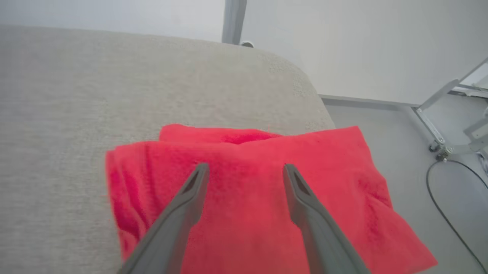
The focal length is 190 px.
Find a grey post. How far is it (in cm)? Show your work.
Position in the image: (233, 19)
Edge pixels: (223, 20), (243, 22)
Apparent span = sqrt((243 - 223)^2 + (22 - 20)^2) = 20 px
Actual span ≈ 4.6 cm
Depth = focal length * actual span / apparent span = 190 * 4.6 / 20 = 43.7 cm
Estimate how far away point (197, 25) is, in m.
0.404
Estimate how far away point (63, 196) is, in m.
0.130
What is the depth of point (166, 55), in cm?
26.2
